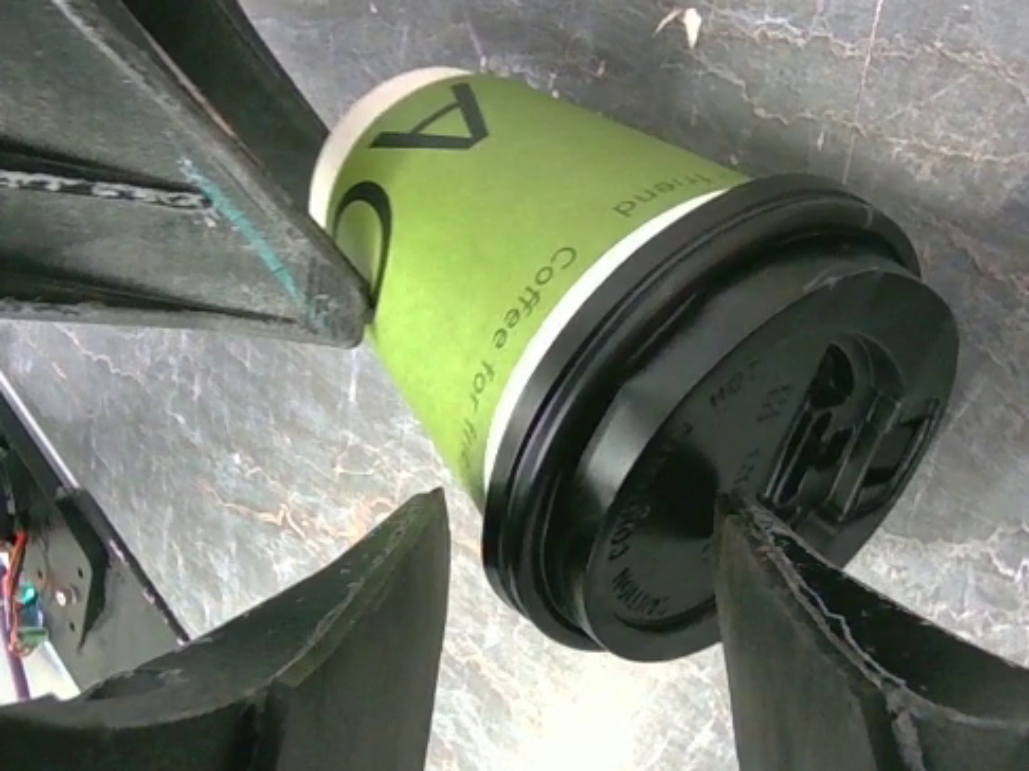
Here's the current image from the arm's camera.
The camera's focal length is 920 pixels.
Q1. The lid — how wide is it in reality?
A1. 8.3 cm

